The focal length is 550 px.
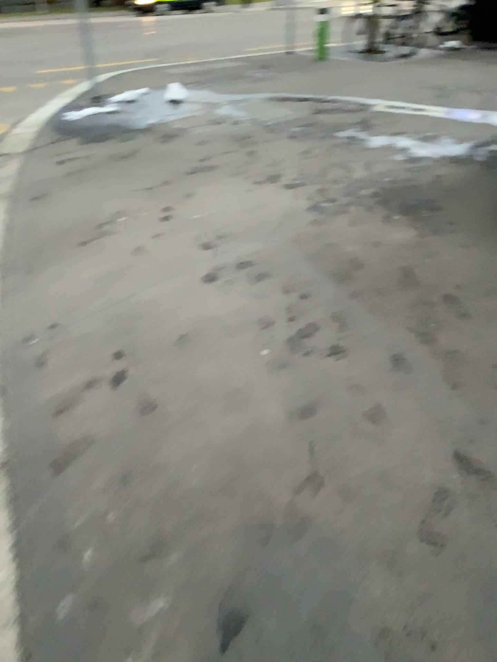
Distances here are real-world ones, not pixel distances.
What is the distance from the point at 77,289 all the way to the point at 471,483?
198 centimetres

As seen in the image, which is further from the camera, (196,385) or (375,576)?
(196,385)

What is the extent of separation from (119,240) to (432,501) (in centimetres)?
231

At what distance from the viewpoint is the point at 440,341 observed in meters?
2.31

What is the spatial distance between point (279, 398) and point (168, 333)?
63 centimetres

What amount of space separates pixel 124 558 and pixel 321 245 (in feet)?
6.96

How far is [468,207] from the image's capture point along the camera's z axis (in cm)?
366

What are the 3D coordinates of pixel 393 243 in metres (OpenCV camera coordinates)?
(0.84, -0.47, 3.16)

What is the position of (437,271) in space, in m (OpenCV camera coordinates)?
(0.99, -0.27, 2.86)

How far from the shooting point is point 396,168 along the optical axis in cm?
437

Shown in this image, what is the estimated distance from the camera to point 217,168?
439cm

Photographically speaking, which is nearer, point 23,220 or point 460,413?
point 460,413

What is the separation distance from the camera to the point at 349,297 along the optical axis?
2631mm

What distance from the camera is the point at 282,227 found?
336cm

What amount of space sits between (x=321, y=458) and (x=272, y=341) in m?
0.67

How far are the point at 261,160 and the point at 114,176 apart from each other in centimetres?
122

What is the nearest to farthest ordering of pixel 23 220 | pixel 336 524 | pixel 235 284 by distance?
pixel 336 524 → pixel 235 284 → pixel 23 220

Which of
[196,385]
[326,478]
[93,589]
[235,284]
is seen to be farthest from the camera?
[235,284]

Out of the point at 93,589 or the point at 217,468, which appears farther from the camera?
the point at 217,468

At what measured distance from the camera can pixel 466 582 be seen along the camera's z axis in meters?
1.40

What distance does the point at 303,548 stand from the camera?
4.91ft

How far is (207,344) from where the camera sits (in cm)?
231

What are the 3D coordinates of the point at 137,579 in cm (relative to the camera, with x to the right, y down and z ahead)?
(-29, 67, 143)
